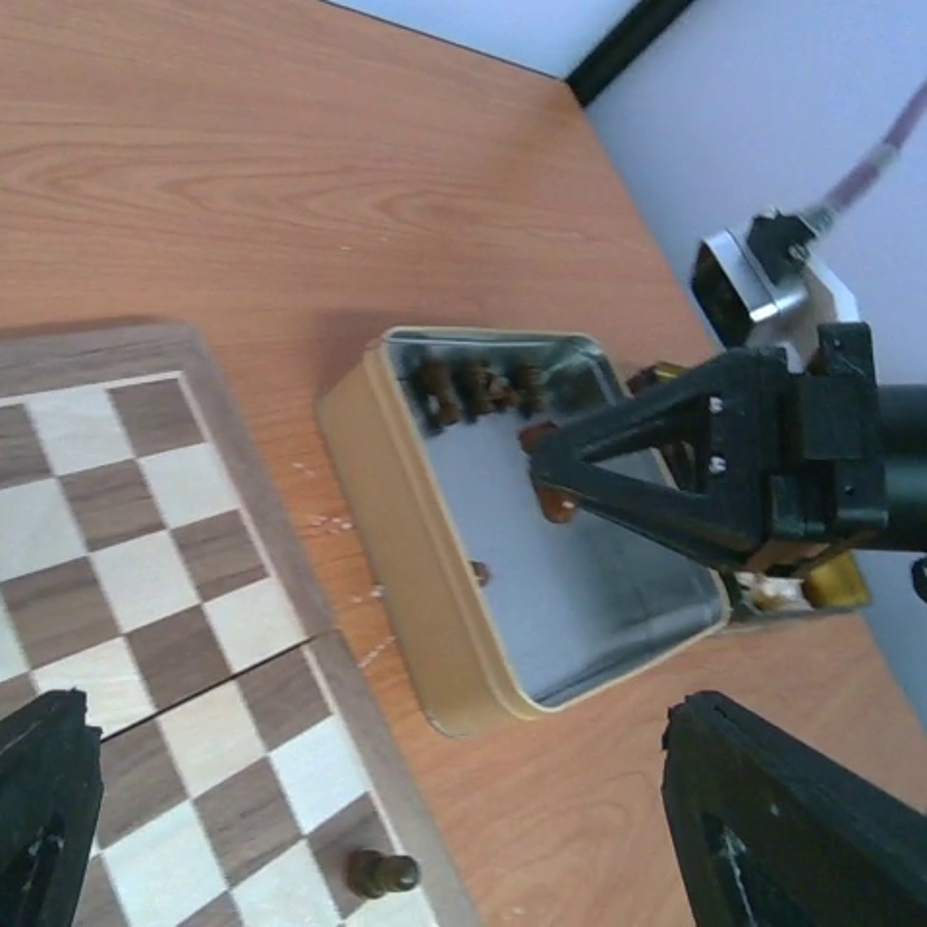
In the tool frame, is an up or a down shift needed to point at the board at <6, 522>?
down

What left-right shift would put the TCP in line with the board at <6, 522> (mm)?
122 to the left

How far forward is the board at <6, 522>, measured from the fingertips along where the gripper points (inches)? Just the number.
5.6

